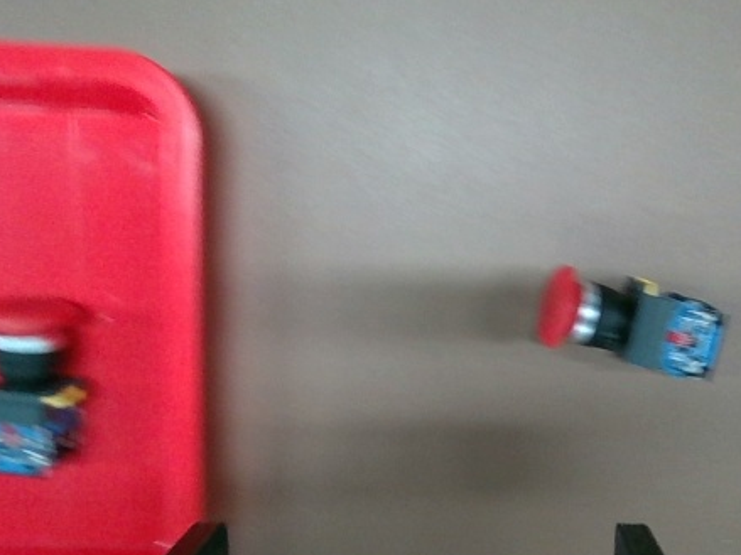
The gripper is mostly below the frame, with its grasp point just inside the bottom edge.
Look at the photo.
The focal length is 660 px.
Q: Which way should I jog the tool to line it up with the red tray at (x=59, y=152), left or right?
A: left
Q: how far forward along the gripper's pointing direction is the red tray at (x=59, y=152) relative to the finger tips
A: 15.2 centimeters
